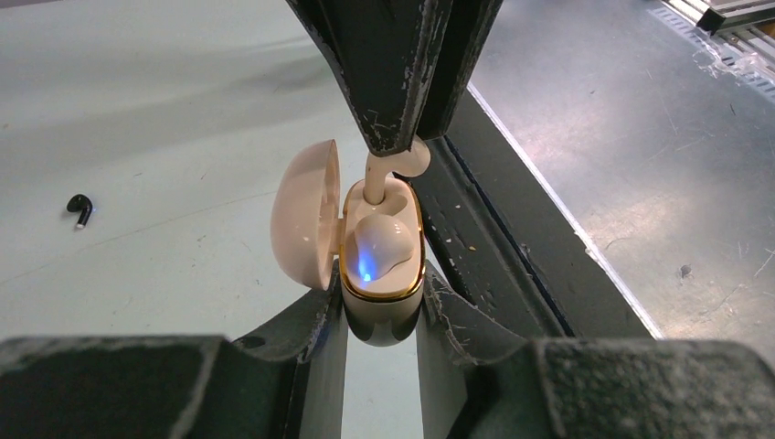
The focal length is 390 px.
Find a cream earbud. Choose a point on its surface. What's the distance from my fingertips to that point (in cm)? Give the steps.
Where the fingertips would meet: pixel (386, 270), depth: about 14.9 cm
Cream earbud: pixel (410, 162), depth: about 11.5 cm
Ahead = object depth - fingertip depth = 11.5 - 14.9 = -3.4 cm
Right of the fingertips: about 0.8 cm
Down from the fingertips: about -3.6 cm
Distance = sqrt(ahead^2 + right^2 + down^2) = sqrt((-3.4)^2 + 0.8^2 + (-3.6)^2) = 5.0 cm
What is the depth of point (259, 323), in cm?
30.0
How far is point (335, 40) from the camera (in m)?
0.098
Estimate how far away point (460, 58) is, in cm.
10.0
